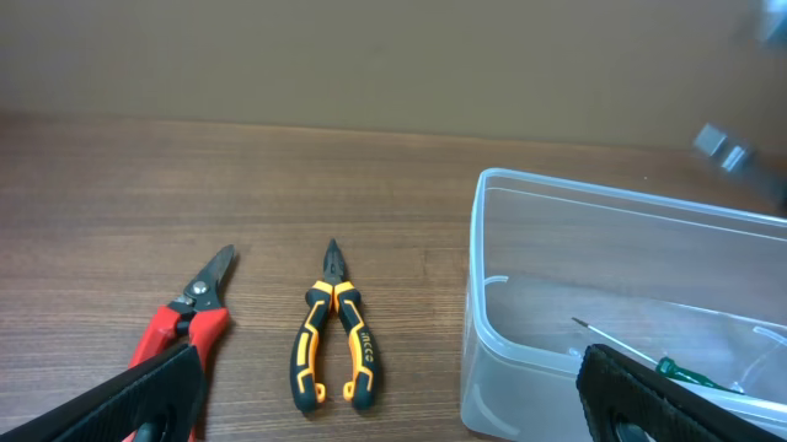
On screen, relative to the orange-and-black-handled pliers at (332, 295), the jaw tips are lower.
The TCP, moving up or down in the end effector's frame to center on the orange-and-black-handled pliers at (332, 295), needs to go 11.6 cm down.
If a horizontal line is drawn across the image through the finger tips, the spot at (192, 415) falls below it.
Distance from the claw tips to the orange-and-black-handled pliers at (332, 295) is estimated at 22.3 cm.
